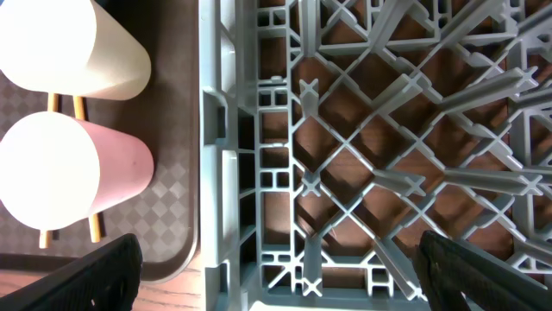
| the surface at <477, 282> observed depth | 6.6 cm |
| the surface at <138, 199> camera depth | 25.9 cm |
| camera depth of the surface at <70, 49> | 17.6 cm |
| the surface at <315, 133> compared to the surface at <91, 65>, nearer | the surface at <91, 65> |
